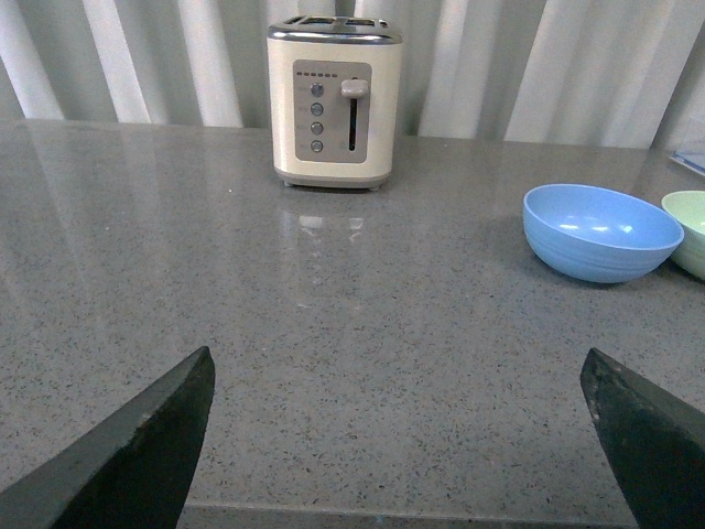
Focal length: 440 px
- Which of the two, the spot at pixel 228,138 or the spot at pixel 223,313, is further from the camera? Reply in plain English.
- That would be the spot at pixel 228,138.
- In terms of depth, which comes first from the camera: the spot at pixel 30,60 or the spot at pixel 158,393? Reply in plain English.
- That would be the spot at pixel 158,393.
- Looking at this photo, what's the depth of the spot at pixel 572,260? Reply in plain English.
- Roughly 14.5in from the viewpoint.
- Give the depth of the spot at pixel 221,60 relative to the camera. Reply in plain English.
- It's about 28.6in away.
